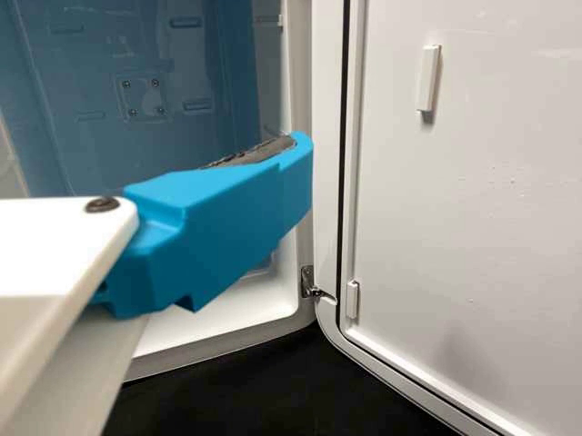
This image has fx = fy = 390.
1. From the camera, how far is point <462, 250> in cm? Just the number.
23.9
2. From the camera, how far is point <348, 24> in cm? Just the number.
24.6
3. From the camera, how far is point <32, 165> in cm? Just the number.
40.8
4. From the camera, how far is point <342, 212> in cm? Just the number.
29.5
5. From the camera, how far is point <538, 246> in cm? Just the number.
20.7
